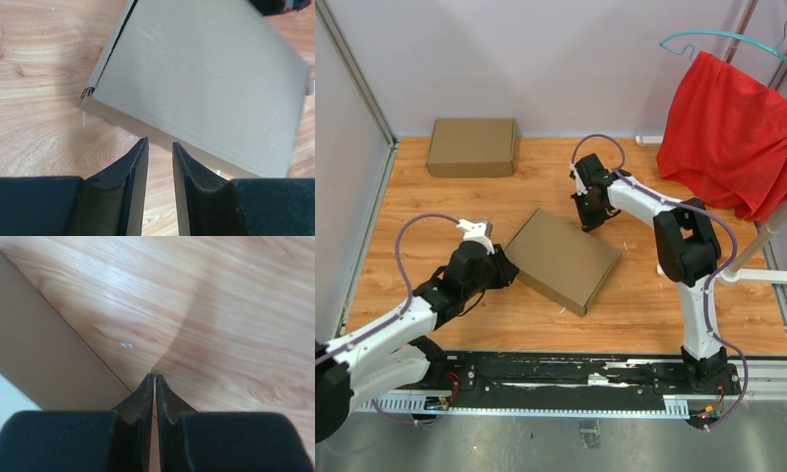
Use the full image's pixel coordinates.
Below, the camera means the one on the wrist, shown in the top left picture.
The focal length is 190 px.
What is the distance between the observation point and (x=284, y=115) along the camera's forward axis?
24.4cm

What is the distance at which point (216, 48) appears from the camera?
0.19m

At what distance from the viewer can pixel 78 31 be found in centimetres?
19.4

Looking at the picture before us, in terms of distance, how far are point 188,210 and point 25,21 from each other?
21.0 cm

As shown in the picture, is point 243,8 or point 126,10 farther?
point 243,8

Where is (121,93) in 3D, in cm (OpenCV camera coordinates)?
(-3.0, -2.0, 14.9)

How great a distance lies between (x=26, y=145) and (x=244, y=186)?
0.19 meters

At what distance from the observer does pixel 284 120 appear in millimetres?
244

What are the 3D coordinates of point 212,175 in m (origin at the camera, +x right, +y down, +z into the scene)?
(0.022, 0.023, 0.081)

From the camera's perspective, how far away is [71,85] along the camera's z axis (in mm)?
190

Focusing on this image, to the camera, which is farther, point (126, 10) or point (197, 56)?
point (197, 56)

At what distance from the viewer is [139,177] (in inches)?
3.86

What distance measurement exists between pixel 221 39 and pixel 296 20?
0.977 ft

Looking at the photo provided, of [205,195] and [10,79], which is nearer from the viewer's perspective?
[205,195]

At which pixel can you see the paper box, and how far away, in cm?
(206,74), 18.8 cm

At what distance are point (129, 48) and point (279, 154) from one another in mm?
216

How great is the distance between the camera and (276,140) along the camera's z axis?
23.5cm

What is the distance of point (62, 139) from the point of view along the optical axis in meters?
0.18
